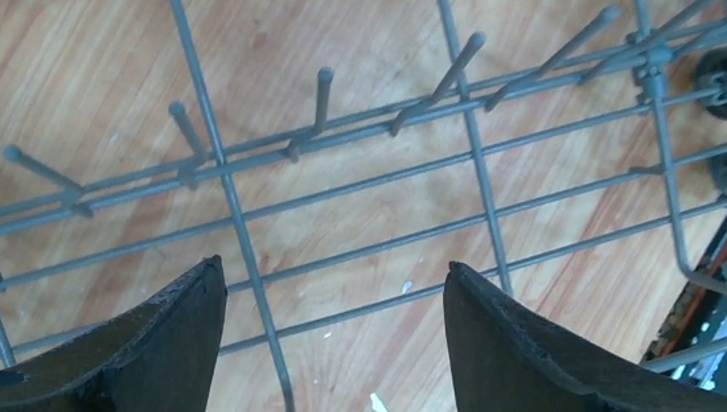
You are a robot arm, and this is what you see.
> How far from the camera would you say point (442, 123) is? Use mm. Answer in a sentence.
The camera sees point (442, 123) at a depth of 285 millimeters.
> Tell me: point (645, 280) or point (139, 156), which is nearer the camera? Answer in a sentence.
Of point (645, 280) and point (139, 156), the one in front from the camera's view is point (139, 156).
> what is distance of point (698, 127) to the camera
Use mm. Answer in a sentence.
The range from the camera to point (698, 127) is 307 millimeters.
